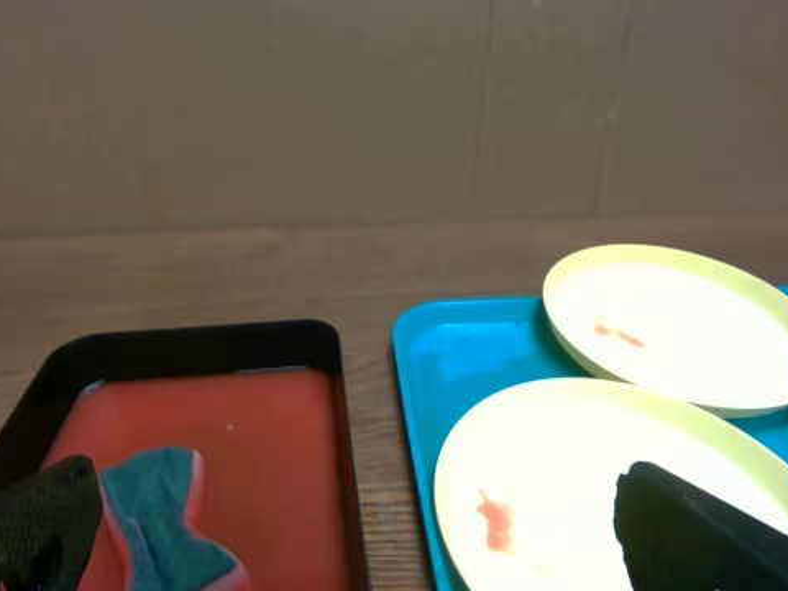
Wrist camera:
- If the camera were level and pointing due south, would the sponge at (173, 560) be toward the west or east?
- East.
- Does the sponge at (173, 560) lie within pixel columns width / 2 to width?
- No.
